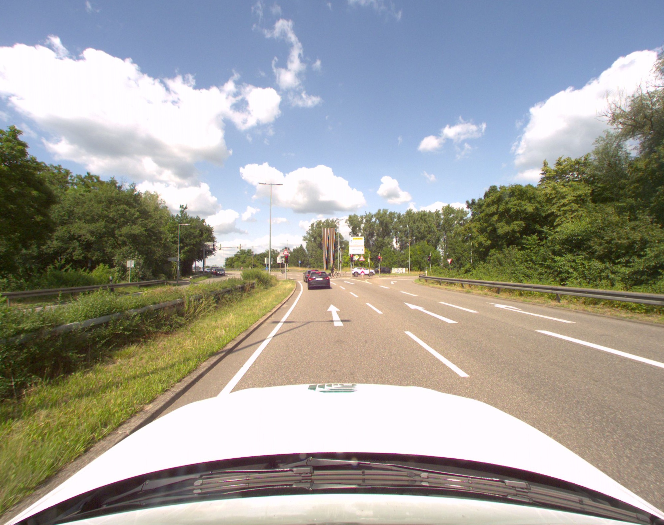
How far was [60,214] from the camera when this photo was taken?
26.1 meters

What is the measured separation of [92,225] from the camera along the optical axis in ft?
86.5

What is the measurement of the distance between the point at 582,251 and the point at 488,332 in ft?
42.8

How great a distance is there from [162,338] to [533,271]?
65.8 feet

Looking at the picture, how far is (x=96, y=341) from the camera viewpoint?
4.54m

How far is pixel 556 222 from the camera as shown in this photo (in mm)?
27730

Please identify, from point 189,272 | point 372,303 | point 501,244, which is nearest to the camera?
point 372,303

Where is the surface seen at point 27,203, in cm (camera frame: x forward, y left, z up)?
(1536, 1580, 301)

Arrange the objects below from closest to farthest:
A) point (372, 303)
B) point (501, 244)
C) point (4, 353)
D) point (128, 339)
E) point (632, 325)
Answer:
point (4, 353) < point (128, 339) < point (632, 325) < point (372, 303) < point (501, 244)

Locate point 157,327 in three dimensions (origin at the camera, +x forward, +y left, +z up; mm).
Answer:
(6032, 3581, -1325)

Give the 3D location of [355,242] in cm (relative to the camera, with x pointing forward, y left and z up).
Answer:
(4362, -333, 284)

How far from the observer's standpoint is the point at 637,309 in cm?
971

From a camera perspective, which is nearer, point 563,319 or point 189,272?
point 563,319

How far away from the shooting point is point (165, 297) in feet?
22.6

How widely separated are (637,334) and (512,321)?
2.47 m

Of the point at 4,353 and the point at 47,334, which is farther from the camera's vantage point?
the point at 47,334

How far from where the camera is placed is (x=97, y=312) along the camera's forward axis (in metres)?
4.65

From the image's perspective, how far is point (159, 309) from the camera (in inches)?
253

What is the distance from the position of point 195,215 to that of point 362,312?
191 feet

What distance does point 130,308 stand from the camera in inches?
212

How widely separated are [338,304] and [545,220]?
102ft

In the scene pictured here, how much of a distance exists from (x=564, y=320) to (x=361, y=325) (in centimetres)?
595

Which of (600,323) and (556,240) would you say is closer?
(600,323)
